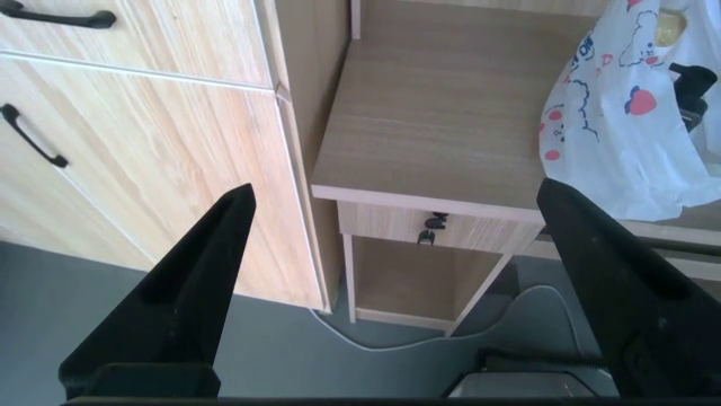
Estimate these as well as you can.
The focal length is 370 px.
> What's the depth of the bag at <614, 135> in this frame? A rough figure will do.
409mm
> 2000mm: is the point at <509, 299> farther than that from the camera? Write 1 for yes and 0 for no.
0
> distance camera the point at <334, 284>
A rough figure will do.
1036mm
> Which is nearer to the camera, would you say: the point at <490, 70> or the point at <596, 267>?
The point at <596, 267>
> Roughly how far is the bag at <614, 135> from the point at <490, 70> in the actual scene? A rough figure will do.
276mm
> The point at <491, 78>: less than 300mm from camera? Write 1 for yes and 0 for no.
0
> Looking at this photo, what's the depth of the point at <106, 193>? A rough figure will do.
718mm
